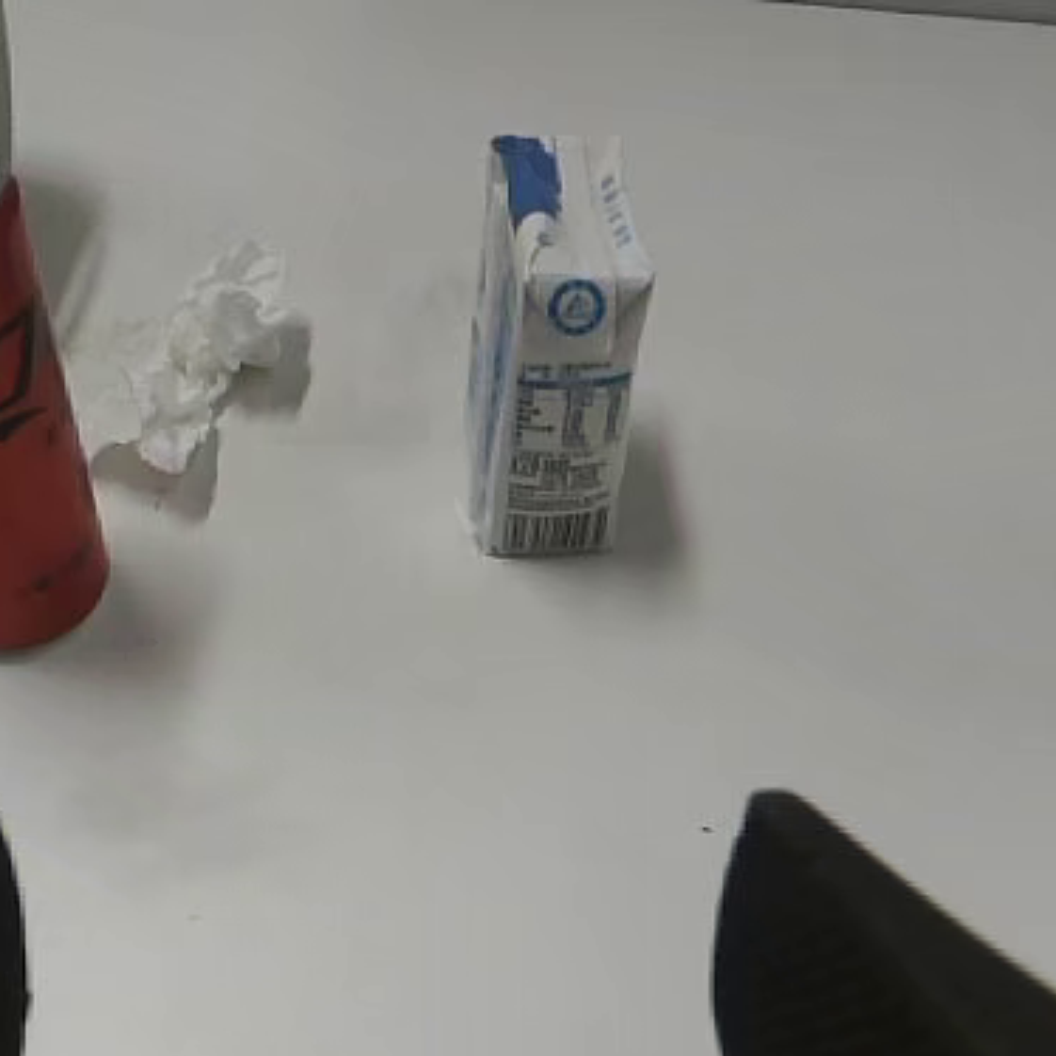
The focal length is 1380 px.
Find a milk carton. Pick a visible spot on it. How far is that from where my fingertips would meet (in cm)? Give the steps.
Where the fingertips would meet: pixel (379, 916), depth ≈ 12.1 cm
Milk carton: pixel (566, 266), depth ≈ 34.2 cm
Ahead = object depth - fingertip depth = 34.2 - 12.1 = 22.1 cm
Right of the fingertips ≈ 4.4 cm
Down from the fingertips ≈ -11.4 cm
Total distance = √(ahead² + right² + down²) = √(22.1² + 4.4² + (-11.4)²) = 25.3 cm
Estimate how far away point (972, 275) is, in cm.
50.6
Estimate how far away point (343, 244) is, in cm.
51.4
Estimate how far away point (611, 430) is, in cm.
37.5
